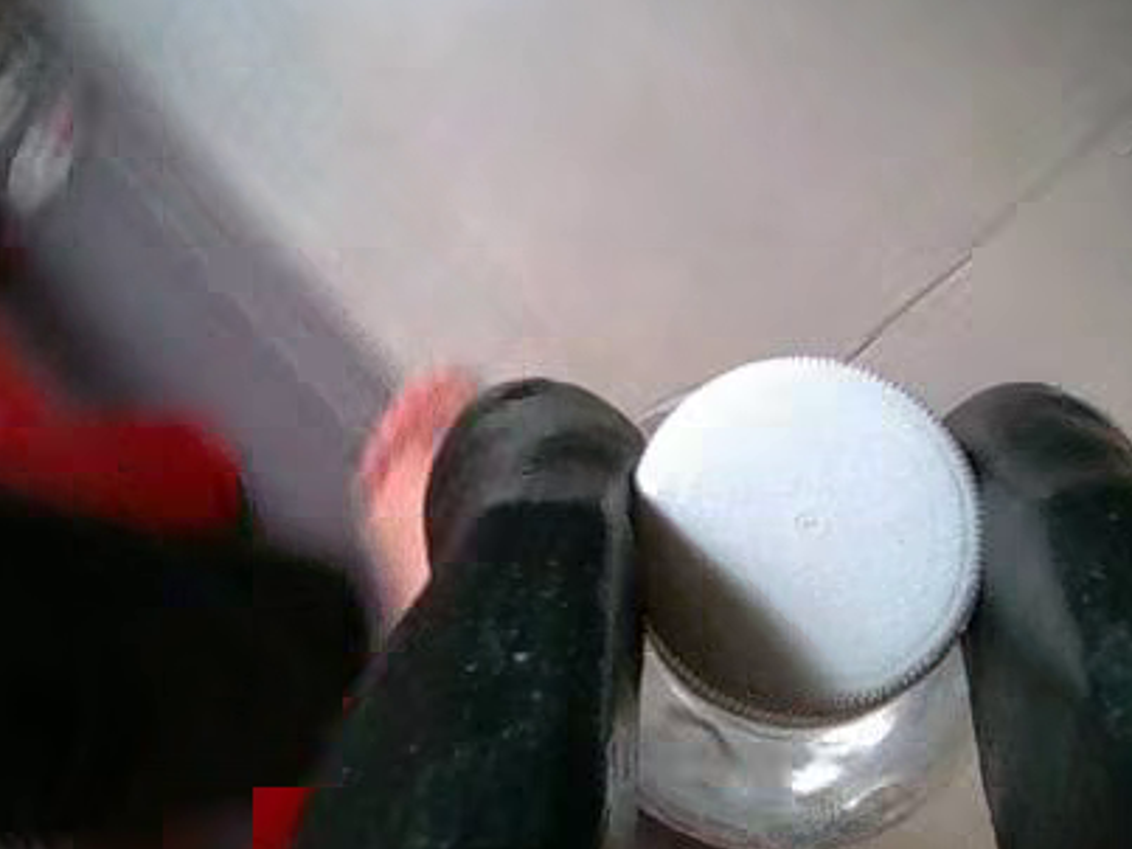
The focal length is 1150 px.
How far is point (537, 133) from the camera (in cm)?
71.3
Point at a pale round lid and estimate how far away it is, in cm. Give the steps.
Pixel: (804, 493)
Edges: (796, 362), (822, 718)
Apparent size = √((822 - 796)² + (718 - 362)²) = 357 px
Actual size ≈ 2.6 cm
Depth = focal length · actual size / apparent size = 1150 · 2.6 / 357 = 8.4 cm
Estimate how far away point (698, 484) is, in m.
0.084
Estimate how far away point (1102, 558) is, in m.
0.067
